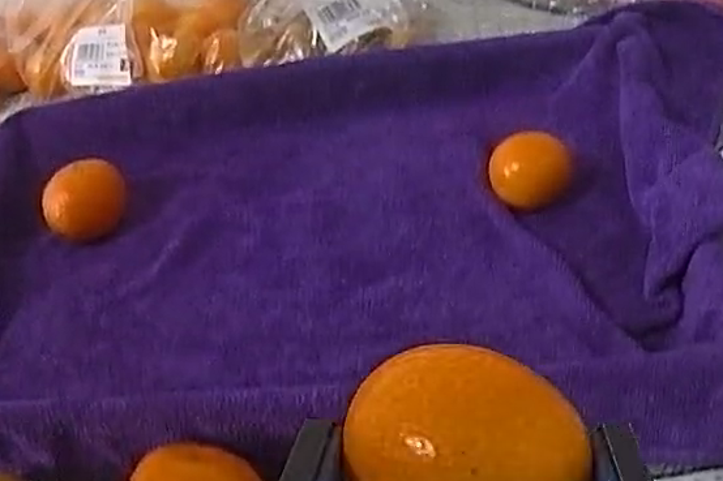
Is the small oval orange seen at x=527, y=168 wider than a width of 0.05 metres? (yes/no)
no
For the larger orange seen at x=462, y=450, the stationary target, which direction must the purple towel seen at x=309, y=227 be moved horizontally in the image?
right
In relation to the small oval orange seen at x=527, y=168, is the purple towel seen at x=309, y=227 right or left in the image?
left
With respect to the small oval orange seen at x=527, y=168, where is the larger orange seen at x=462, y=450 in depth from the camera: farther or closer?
closer
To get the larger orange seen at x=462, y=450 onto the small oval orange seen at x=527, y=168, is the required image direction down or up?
up
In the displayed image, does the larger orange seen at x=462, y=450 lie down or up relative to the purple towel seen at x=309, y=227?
down
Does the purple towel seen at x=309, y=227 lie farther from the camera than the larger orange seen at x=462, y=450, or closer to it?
farther
